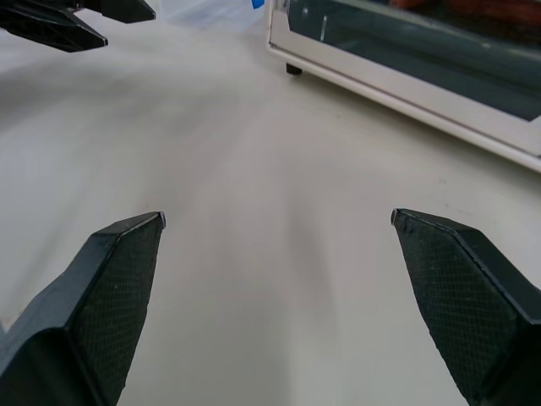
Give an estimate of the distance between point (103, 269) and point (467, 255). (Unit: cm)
7.4
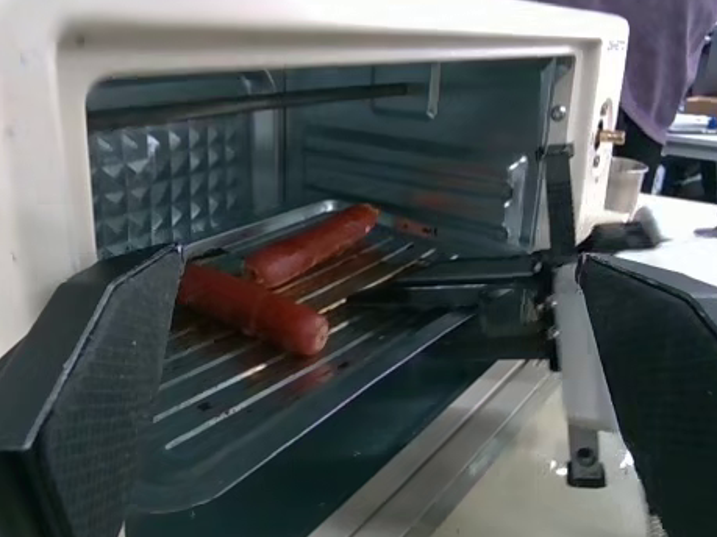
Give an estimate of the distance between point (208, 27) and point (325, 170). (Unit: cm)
35.5
